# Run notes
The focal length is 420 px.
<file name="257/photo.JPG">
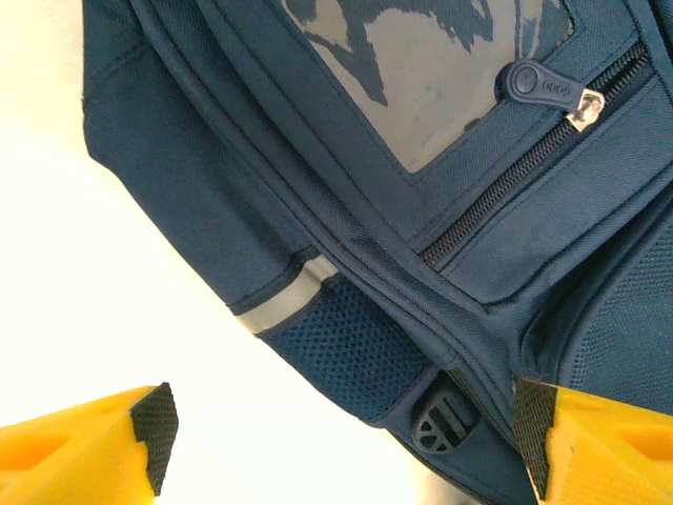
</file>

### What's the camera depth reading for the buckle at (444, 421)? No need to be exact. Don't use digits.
nineteen centimetres

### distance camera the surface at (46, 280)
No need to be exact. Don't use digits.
sixteen centimetres

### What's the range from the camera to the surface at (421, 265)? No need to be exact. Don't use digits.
fifteen centimetres

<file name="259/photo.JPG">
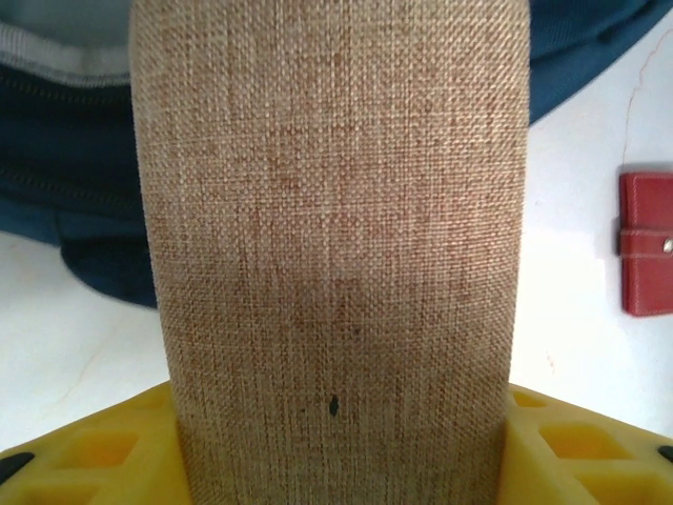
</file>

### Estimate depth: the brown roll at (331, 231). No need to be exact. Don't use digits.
six centimetres

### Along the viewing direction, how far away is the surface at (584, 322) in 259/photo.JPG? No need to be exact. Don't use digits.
twenty-eight centimetres

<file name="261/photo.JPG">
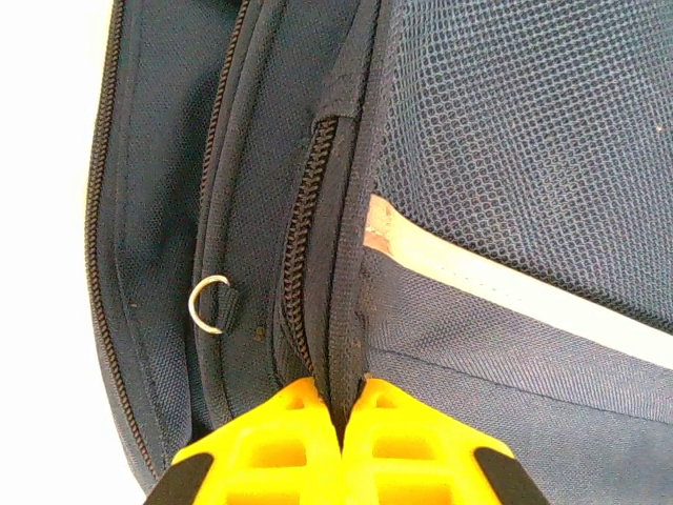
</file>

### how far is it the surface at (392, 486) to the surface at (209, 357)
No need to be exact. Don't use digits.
seven centimetres

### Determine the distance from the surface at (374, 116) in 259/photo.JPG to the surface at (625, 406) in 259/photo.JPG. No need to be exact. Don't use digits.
thirty-five centimetres

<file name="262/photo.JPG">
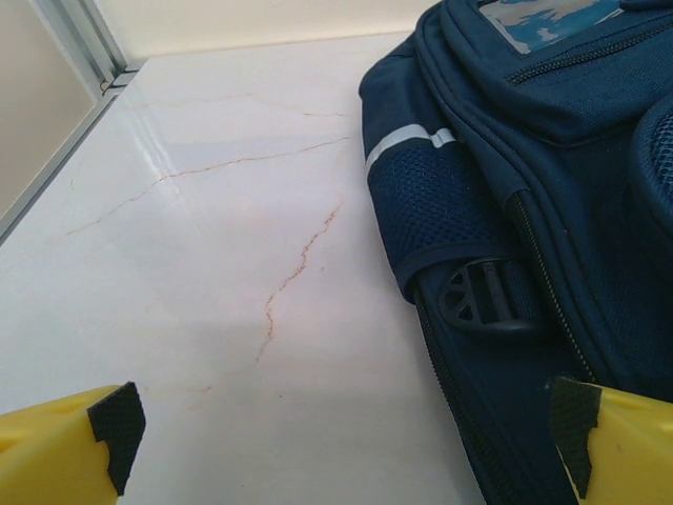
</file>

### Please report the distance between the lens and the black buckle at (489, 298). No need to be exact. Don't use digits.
fifteen centimetres

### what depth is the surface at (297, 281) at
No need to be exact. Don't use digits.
twenty-one centimetres

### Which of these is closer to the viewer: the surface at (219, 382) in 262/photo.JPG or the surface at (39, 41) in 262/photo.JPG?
the surface at (219, 382) in 262/photo.JPG

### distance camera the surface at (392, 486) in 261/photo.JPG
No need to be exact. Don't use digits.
six centimetres

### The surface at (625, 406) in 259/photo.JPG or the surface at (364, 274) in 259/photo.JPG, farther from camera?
the surface at (625, 406) in 259/photo.JPG

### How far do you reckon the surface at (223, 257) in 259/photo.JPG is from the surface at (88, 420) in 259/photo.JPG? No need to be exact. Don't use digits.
four centimetres

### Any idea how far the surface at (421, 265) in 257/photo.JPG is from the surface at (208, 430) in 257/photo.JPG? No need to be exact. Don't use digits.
twelve centimetres

